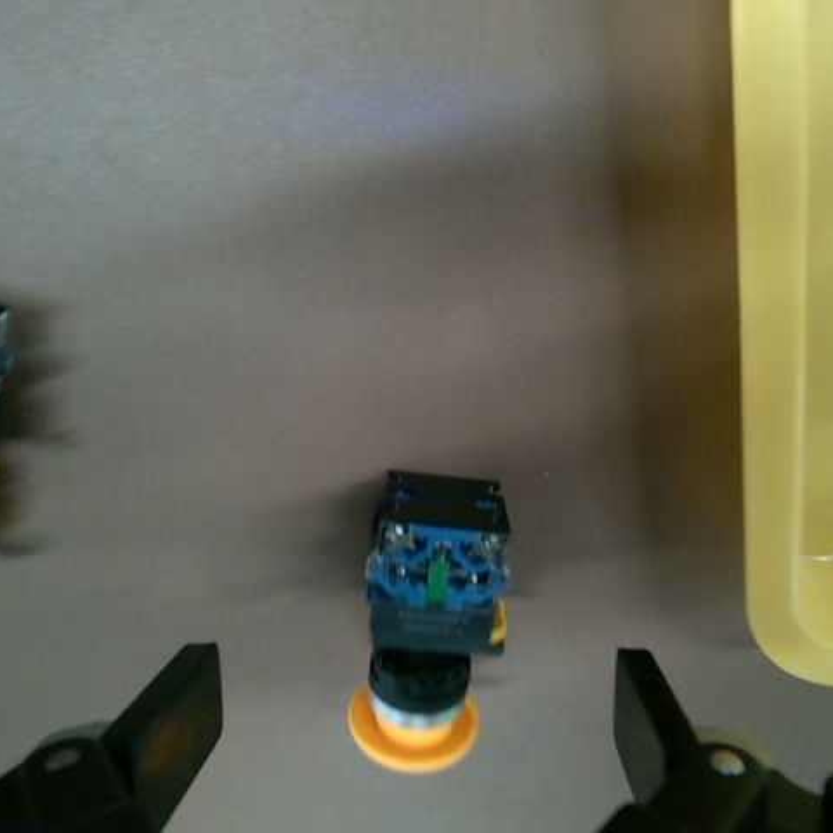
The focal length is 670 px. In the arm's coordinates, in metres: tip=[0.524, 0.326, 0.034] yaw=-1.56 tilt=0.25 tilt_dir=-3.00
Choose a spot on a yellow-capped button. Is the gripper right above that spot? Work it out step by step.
Yellow-capped button: at (431, 599)
Spot straight below the gripper: (425, 638)
Gap right in the picture ≈ 0.002 m
Gap up in the picture ≈ 0.011 m
Picture right, in the arm's axes = (cos(yaw), sin(yaw)) = (cos(-1.56), sin(-1.56)) = (0.011, -1.000)
Picture up, in the arm's axes = (-sin(yaw), cos(yaw)) = (1.000, 0.011)
Move = gap right × picture right + gap up × picture up = 0.002 × (0.011, -1.000) + 0.011 × (1.000, 0.011) = (0.011, -0.002) m
New position = tip + move = (0.524, 0.326) + (0.011, -0.002) = (0.535, 0.324) m
Length of the move = √(0.011² + (-0.002)²) = 0.011 m
Lined up (within 0.02 m)? 0.011 < 0.02, so yes
